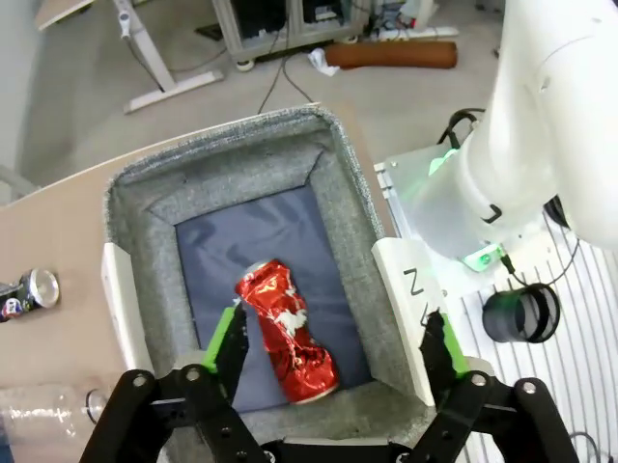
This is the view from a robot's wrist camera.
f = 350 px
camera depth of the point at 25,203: 39.6 cm
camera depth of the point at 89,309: 35.4 cm
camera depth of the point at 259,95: 141.8 cm
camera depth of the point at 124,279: 27.1 cm
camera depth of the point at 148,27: 158.9 cm
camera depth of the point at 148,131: 139.4 cm
